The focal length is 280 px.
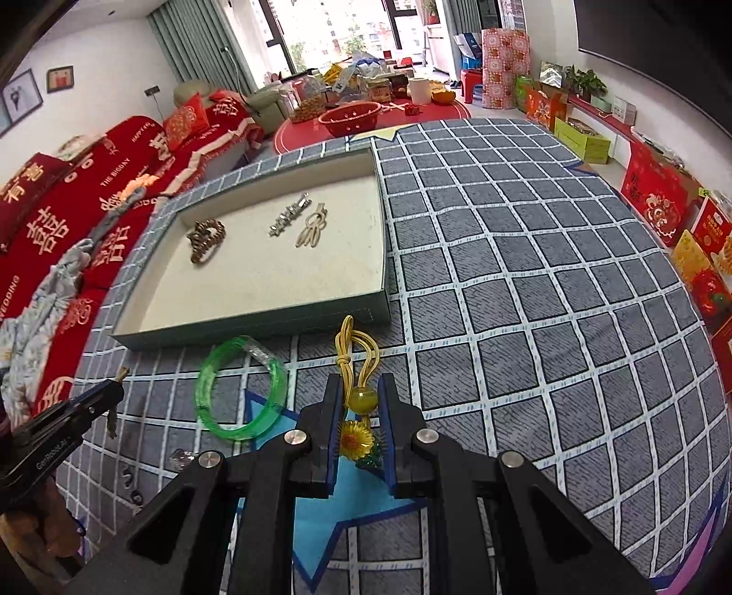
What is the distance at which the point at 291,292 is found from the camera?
22.0 centimetres

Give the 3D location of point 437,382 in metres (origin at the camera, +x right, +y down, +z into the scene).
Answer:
(0.046, 0.040, 0.157)

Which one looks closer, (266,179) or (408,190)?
(408,190)

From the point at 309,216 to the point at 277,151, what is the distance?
684 mm

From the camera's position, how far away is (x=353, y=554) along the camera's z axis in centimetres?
11.0

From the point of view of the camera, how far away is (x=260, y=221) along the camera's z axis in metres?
0.294

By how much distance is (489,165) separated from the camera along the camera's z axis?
0.882ft

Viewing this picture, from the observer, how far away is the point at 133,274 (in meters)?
0.344

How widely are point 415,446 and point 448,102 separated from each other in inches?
41.18

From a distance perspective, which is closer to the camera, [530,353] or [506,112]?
[530,353]

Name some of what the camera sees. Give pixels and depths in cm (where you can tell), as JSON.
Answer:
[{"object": "yellow cord tie", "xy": [361, 398]}, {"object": "grey cloth", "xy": [525, 298], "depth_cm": 17.1}]

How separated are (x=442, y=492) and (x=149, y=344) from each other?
0.277 m

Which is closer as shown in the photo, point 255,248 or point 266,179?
point 255,248

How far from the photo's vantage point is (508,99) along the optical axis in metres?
1.590

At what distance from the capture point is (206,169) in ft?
4.111

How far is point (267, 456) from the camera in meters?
0.065

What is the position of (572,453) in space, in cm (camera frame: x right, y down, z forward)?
(12.0, 7.9, 10.9)

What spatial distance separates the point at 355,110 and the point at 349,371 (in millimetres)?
848
